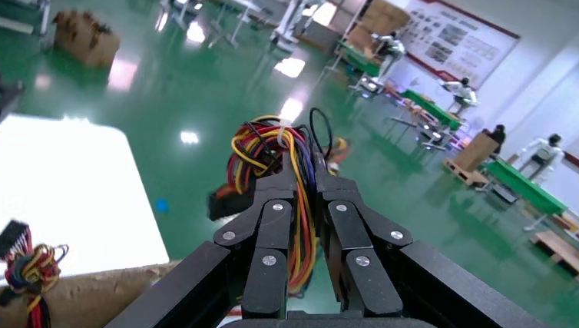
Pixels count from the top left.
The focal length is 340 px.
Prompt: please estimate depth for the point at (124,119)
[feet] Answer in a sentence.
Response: In camera coordinates, the point at (124,119) has a depth of 8.0 ft.

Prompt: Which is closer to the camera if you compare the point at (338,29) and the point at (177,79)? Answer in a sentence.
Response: Measured from the camera, the closer of the point at (338,29) and the point at (177,79) is the point at (177,79).

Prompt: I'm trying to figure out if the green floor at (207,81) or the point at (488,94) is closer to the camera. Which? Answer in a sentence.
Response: Of the green floor at (207,81) and the point at (488,94), the one in front from the camera's view is the green floor at (207,81).

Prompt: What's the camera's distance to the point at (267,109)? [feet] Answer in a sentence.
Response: The z-distance from the camera to the point at (267,109) is 12.6 ft.

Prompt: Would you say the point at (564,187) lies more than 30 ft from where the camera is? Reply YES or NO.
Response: NO

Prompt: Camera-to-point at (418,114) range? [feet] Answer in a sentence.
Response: Relative to the camera, the point at (418,114) sits at a depth of 21.0 ft.

